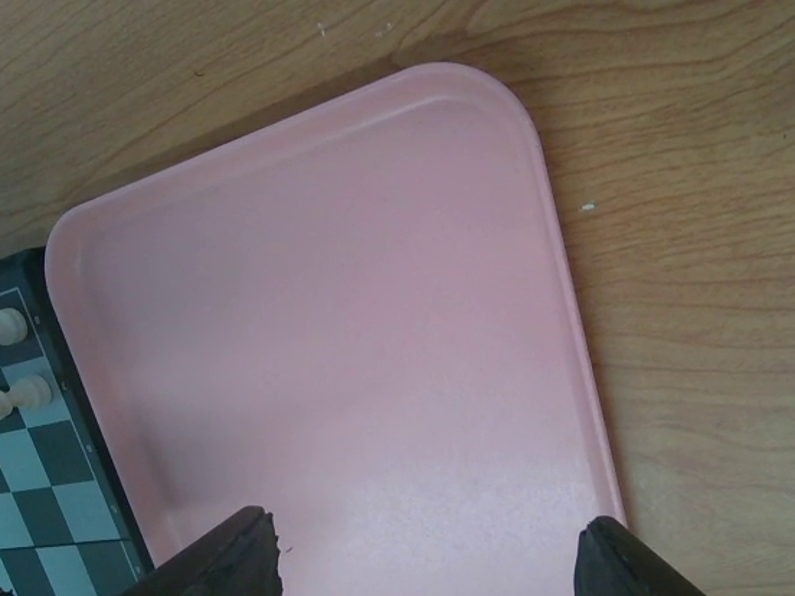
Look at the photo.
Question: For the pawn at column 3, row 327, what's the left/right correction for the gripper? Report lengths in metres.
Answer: 0.193 left

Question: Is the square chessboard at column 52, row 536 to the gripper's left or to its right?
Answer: left

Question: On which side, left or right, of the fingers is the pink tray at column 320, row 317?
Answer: left

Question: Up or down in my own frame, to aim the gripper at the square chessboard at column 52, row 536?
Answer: down

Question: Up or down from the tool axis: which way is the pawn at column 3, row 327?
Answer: down

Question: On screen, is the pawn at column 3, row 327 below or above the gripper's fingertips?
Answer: above

